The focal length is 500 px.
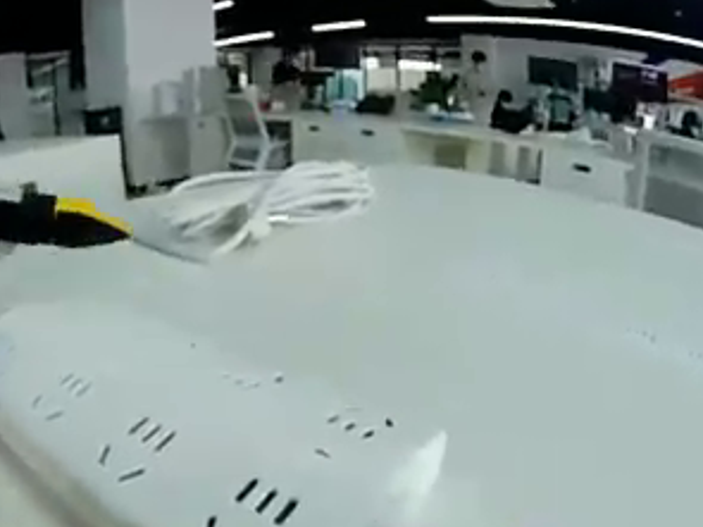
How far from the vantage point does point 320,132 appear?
3006 mm

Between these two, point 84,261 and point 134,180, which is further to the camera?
point 134,180

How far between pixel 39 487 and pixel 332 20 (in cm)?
631.5

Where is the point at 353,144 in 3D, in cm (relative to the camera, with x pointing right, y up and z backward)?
(3.0, 69.0, -288.9)

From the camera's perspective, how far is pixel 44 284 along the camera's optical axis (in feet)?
1.114

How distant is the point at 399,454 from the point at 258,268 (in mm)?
272

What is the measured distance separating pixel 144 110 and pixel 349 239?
15.282ft

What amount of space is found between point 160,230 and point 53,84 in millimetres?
5749

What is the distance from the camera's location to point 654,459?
0.192 metres

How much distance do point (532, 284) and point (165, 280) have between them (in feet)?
0.945

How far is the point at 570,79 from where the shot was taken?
511.5cm

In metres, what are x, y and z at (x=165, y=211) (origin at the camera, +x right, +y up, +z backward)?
(-0.205, 0.062, -0.539)

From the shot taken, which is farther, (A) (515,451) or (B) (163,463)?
(A) (515,451)

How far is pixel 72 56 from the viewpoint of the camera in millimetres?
4823

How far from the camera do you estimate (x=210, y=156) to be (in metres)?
3.821

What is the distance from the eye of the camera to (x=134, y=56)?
4279 mm

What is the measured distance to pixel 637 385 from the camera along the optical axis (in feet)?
0.835

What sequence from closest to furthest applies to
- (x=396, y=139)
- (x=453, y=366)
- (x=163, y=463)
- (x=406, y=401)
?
(x=163, y=463) < (x=406, y=401) < (x=453, y=366) < (x=396, y=139)

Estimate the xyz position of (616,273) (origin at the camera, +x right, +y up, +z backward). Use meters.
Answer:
(0.261, -0.001, -0.447)

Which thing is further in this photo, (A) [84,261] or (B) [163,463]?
(A) [84,261]

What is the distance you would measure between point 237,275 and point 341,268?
8.3cm

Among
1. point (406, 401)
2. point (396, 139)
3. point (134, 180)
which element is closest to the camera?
point (406, 401)

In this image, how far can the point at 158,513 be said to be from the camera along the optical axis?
119mm
